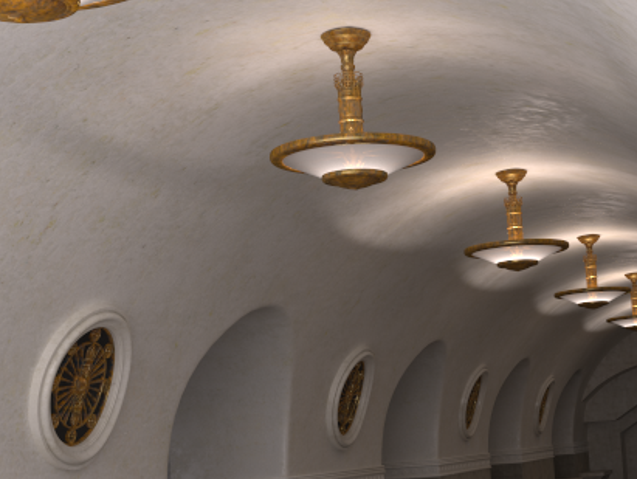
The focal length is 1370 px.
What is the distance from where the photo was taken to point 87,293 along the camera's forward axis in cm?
997

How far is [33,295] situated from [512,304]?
1206cm

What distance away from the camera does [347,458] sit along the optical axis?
632 inches

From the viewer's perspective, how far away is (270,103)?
961 cm

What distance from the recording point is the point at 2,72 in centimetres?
762

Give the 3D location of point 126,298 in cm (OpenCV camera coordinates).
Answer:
(-141, 45, 1049)

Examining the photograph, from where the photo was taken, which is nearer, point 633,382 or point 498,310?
point 498,310

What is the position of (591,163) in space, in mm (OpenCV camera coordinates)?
(2459, -696, 12340)

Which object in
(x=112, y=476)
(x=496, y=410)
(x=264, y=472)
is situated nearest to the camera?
(x=112, y=476)

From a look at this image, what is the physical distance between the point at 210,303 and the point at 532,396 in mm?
15259

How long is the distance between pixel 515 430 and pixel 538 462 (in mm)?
1787

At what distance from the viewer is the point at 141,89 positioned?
28.1 ft

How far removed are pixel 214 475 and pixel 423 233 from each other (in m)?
3.35

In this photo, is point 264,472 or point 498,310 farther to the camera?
point 498,310

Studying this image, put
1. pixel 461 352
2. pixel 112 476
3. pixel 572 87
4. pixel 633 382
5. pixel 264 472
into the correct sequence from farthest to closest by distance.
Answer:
pixel 633 382 > pixel 461 352 > pixel 264 472 > pixel 112 476 > pixel 572 87

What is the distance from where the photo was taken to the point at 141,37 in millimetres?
7991

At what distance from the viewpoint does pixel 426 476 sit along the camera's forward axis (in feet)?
65.1

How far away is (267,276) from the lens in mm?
12456

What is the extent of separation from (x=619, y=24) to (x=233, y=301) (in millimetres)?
6355

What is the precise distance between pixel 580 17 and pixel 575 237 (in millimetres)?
11076

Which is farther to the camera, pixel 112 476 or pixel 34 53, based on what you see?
pixel 112 476

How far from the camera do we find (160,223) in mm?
10273

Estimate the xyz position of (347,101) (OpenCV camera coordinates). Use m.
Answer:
(0.19, -0.83, 8.47)
